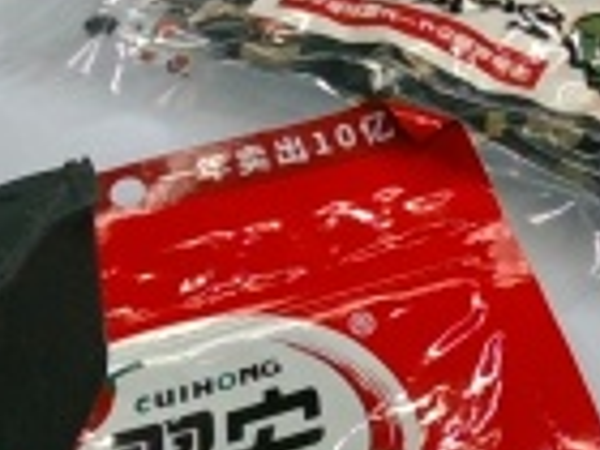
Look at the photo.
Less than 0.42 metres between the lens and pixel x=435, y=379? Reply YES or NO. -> YES.
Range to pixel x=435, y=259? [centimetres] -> 20.1 centimetres.
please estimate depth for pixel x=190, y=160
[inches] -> 8.5 inches.
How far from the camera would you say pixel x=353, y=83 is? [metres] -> 0.244 metres.
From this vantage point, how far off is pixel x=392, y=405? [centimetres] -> 18.4 centimetres.
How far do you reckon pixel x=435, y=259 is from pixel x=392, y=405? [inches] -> 1.4 inches.
